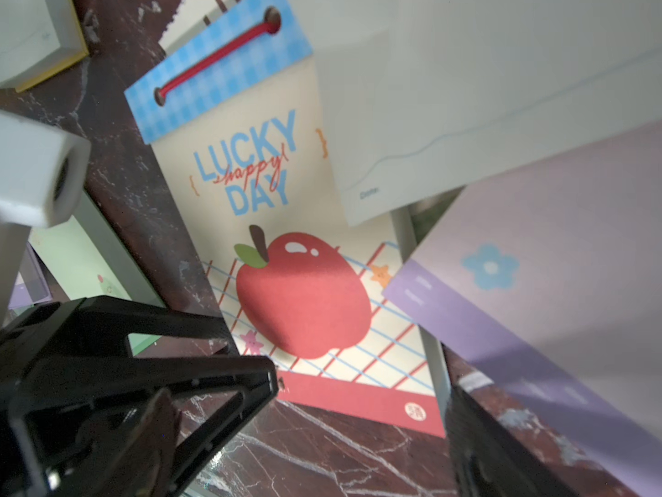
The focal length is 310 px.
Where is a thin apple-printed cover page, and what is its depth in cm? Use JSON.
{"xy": [298, 272], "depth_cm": 11.6}
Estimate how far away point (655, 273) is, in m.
0.066
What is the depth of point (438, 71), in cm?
7.2
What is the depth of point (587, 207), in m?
0.067
